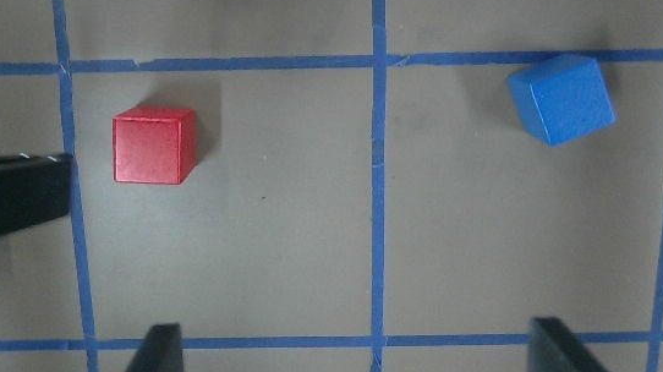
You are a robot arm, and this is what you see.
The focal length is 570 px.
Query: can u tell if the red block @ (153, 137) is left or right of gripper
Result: Going by the photo, left.
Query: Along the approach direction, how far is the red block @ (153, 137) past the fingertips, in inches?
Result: 9.5 inches forward.
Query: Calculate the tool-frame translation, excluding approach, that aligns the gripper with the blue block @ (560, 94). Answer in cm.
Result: You'd move 16.1 centimeters to the right and 6.0 centimeters up.
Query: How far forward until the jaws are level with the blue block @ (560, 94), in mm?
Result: Approximately 237 millimeters.
